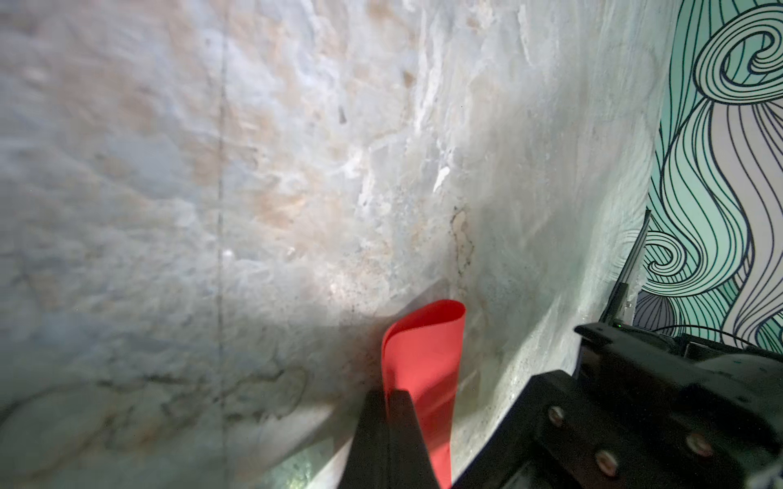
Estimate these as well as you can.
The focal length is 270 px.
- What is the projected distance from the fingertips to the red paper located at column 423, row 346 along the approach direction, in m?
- I'd say 0.018 m.
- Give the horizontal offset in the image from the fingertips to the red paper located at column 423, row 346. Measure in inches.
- 0.6 in to the right to line up with the red paper located at column 423, row 346.
